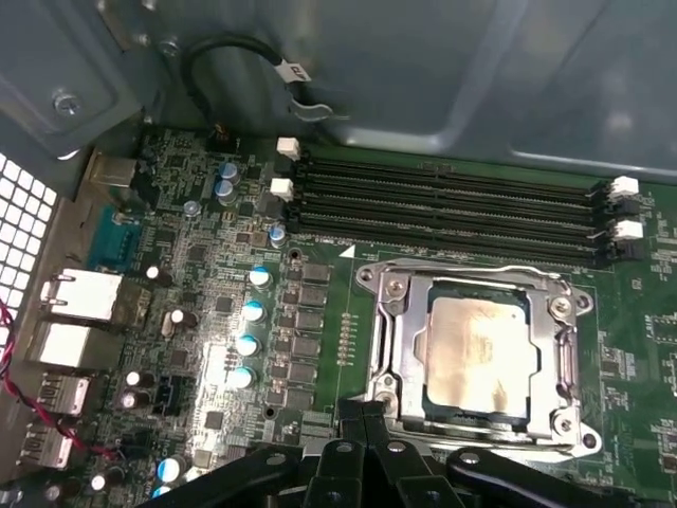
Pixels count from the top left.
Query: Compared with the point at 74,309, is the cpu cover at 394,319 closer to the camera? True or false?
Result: false
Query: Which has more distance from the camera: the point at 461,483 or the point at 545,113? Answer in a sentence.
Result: The point at 545,113 is deeper.
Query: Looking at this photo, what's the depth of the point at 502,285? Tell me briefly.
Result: Estimated at 17.6 cm.
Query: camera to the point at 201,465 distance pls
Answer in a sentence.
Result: The depth is 15.8 cm.
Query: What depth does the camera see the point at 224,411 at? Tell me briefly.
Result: About 16.5 cm from the camera.
